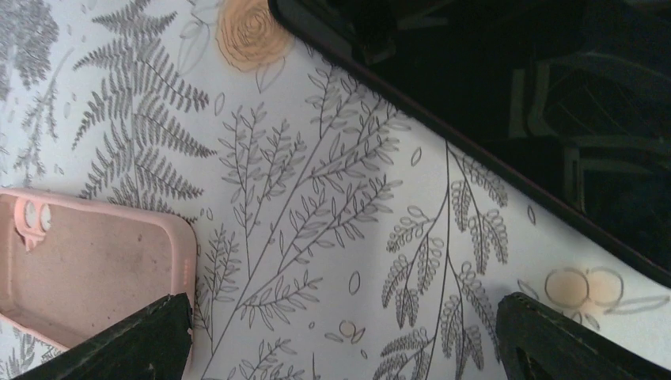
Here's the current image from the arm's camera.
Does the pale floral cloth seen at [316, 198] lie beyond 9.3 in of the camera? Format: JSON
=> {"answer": false}
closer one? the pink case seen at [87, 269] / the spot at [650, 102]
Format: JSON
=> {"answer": "spot at [650, 102]"}
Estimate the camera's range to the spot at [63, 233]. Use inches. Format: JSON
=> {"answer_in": 7.2}
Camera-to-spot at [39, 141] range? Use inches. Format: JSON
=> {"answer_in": 7.8}
